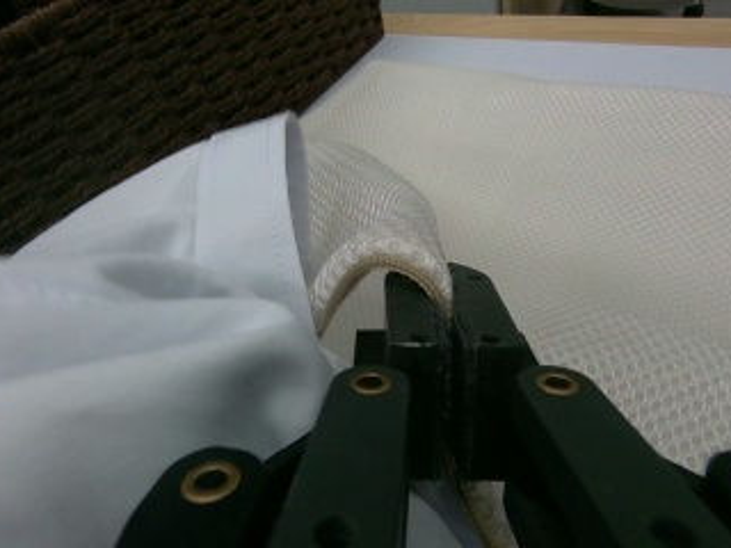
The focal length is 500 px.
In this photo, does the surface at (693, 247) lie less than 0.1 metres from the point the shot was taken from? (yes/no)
No.
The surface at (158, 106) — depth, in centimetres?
Approx. 26.7 centimetres.
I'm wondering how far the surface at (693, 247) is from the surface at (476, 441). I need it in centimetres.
Approx. 17.4 centimetres.
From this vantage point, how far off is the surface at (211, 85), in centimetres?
Approx. 28.9 centimetres.
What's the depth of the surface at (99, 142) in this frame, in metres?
Approx. 0.248 metres.
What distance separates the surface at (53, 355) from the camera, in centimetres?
Approx. 11.5 centimetres.
